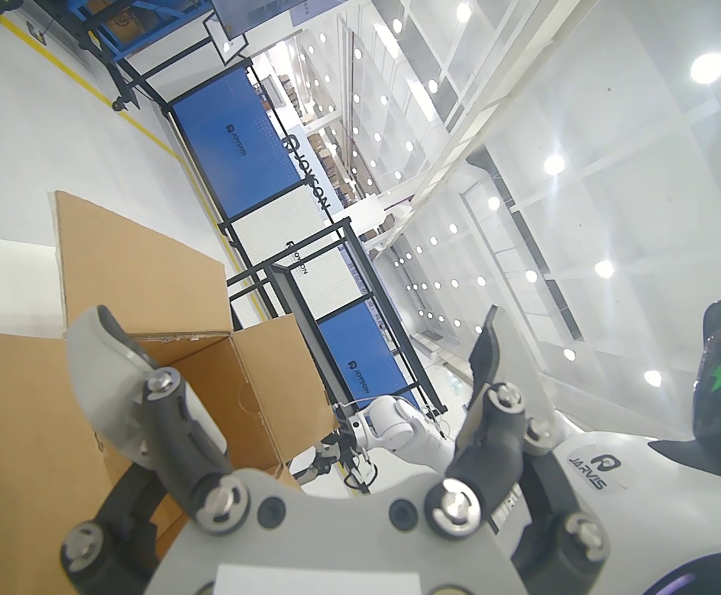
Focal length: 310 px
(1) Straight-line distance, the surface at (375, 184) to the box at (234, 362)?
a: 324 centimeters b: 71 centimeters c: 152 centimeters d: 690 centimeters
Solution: d: 690 centimeters
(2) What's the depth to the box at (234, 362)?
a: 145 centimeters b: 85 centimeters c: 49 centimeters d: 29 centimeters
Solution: c: 49 centimeters
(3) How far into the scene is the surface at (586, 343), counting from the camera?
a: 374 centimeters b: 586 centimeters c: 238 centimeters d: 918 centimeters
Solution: b: 586 centimeters
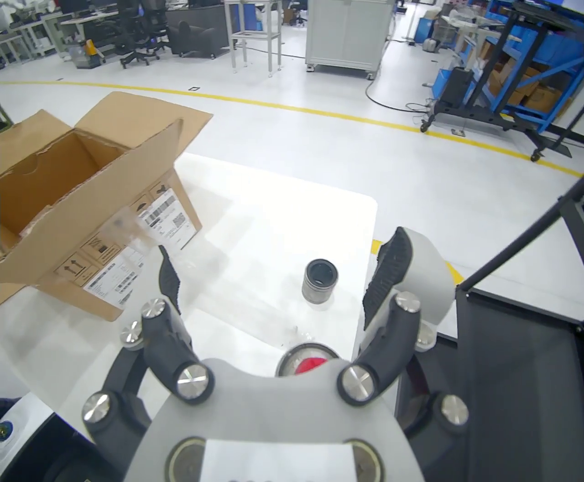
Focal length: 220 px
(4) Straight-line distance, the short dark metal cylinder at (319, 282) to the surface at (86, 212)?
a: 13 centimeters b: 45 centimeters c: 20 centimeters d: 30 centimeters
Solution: d: 30 centimeters
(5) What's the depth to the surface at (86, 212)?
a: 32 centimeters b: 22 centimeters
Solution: b: 22 centimeters
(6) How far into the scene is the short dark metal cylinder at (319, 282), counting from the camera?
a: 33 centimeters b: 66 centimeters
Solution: a: 33 centimeters
